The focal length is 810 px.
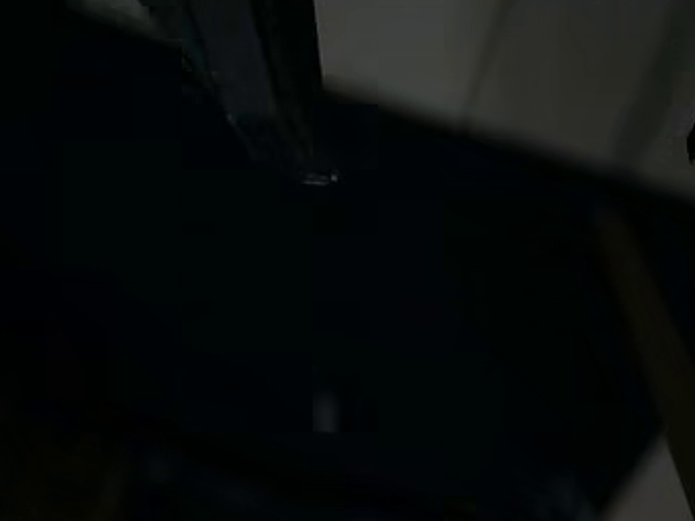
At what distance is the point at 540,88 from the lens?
78.7cm

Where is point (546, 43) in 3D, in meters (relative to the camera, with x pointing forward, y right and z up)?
(0.762, 0.191, 0.208)

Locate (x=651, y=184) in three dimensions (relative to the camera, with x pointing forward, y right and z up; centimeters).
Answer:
(81.8, 31.6, 7.9)

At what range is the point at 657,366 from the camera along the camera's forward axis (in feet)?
2.209

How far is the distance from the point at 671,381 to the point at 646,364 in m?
0.035

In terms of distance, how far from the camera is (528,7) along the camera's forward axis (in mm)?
745

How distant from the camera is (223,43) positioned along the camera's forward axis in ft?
0.259

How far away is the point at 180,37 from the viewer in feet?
0.260

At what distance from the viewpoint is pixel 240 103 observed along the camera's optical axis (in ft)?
0.290

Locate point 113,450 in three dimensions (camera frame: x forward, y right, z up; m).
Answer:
(0.946, -0.259, -0.213)

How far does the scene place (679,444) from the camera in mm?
602

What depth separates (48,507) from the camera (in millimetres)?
888

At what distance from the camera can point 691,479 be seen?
57.2cm
